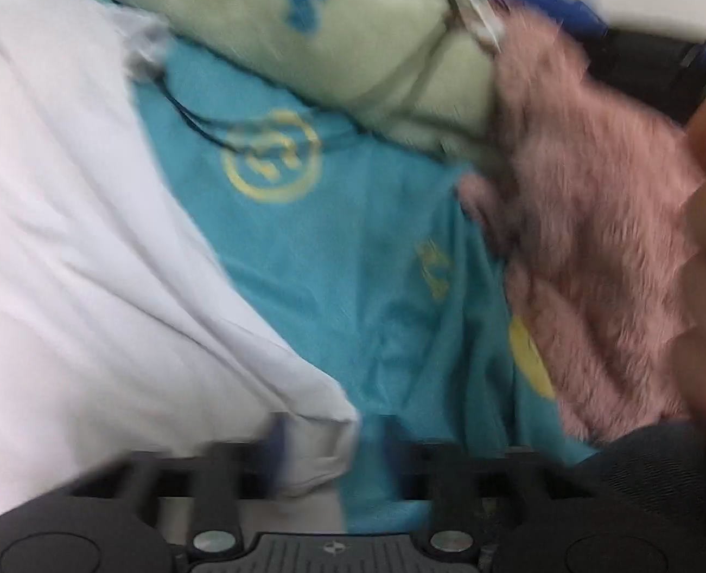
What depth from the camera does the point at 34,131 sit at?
0.15 m

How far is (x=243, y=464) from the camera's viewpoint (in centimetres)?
8.4

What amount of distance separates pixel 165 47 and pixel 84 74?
9.5cm

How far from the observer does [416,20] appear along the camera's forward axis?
0.26m

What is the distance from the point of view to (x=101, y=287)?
13.9 cm

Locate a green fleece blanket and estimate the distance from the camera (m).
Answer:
[331, 31], 0.272 m

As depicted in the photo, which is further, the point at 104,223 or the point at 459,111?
the point at 459,111

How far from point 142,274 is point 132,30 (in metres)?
0.22

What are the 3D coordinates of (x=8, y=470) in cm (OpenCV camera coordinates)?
(-11.8, 5.9, 8.9)

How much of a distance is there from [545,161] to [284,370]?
0.25 m

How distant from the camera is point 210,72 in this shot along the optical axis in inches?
10.57

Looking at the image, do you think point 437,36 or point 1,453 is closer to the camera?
point 1,453

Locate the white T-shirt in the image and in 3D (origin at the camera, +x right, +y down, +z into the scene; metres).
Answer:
(38, 231), at (-0.132, -0.027, 0.132)

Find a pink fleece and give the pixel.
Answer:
(597, 253)

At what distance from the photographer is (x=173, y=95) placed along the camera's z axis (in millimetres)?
229

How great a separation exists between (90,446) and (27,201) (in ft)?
0.36

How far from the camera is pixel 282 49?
0.30 m

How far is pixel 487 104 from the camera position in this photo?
1.020 ft

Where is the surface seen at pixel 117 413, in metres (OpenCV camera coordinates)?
(-0.085, 0.045, 0.124)
